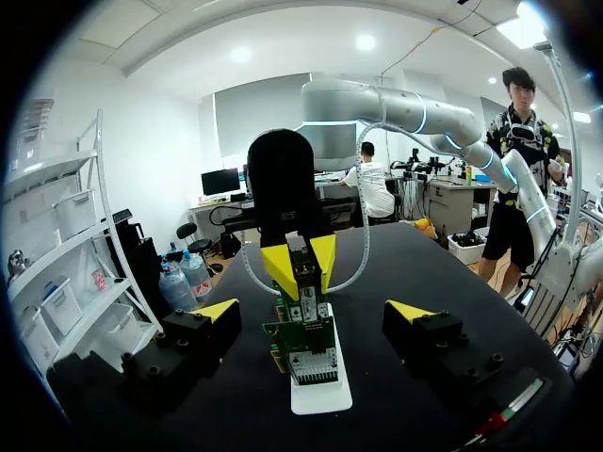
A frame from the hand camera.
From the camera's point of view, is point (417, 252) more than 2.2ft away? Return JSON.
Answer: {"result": false}
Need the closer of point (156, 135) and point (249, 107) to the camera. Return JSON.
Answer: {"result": "point (156, 135)"}
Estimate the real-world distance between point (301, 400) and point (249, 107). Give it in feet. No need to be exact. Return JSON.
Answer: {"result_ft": 11}
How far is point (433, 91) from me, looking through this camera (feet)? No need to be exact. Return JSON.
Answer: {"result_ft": 7}
